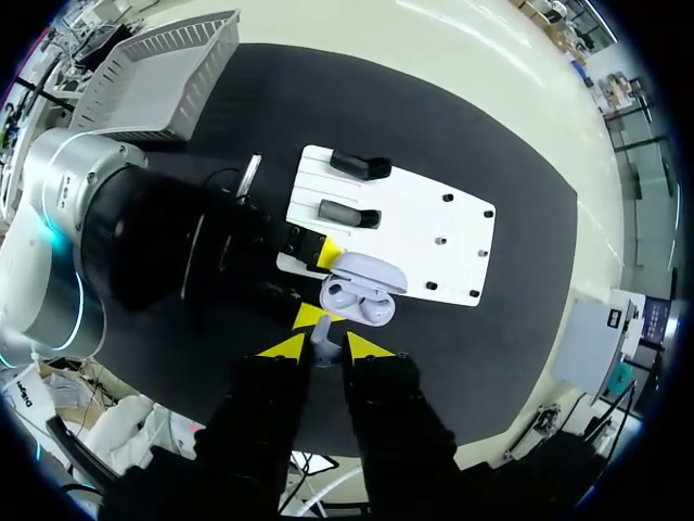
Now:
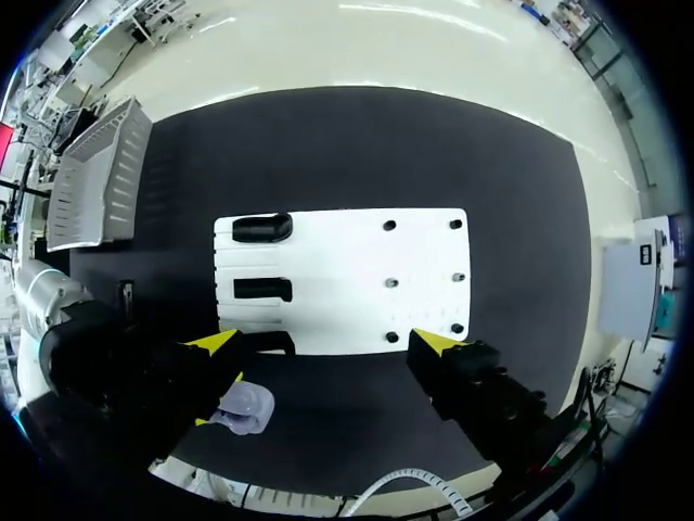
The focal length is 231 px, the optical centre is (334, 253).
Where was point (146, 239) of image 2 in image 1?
[207, 144]
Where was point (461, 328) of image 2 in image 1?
[477, 294]
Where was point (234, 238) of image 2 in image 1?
[333, 163]
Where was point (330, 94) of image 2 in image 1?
[418, 84]
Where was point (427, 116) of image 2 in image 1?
[483, 130]
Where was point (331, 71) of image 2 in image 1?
[420, 66]
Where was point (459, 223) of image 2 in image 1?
[491, 214]
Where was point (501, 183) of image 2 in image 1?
[521, 197]
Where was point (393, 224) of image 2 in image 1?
[451, 197]
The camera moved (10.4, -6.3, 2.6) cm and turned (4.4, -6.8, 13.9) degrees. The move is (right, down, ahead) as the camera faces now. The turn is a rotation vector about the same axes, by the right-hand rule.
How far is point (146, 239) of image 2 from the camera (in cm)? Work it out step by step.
Same point in image 1: (207, 144)
Lens distortion: too large to triangulate
Depth by eye ≈ 24.9 cm
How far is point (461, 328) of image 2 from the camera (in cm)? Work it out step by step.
Same point in image 1: (477, 294)
Lens distortion: too large to triangulate
Depth by eye ≈ 22.5 cm
